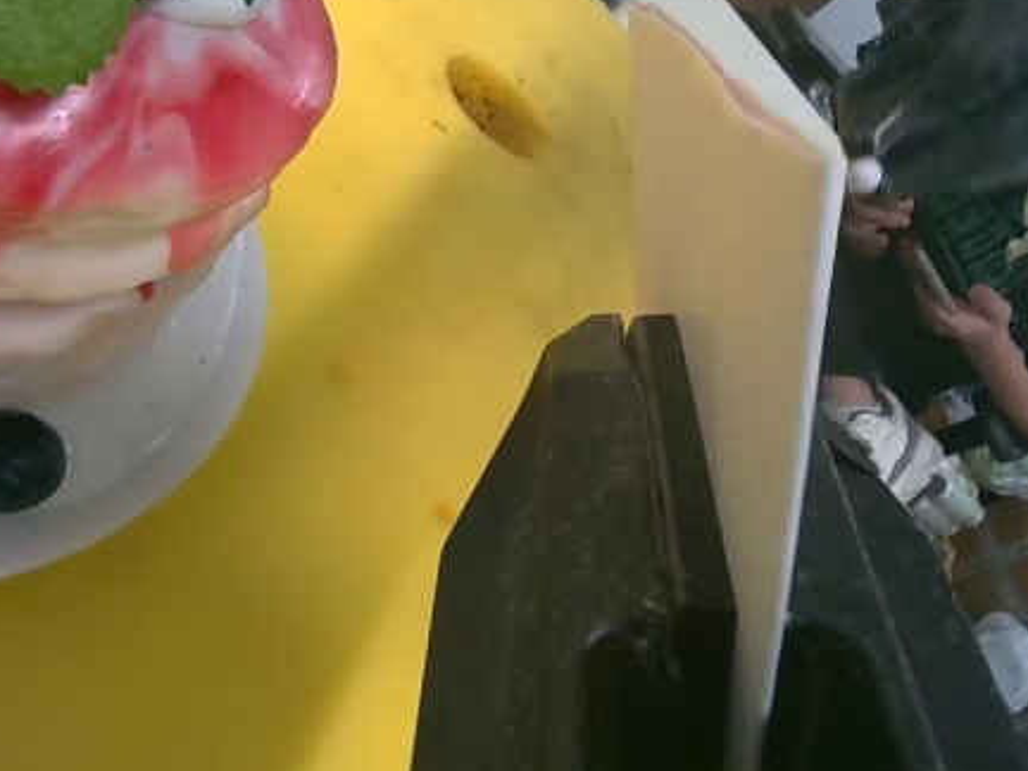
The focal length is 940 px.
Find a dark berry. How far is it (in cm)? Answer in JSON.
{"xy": [8, 453], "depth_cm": 11.3}
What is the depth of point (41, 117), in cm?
8.9
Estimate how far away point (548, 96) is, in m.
0.324
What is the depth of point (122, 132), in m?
0.095
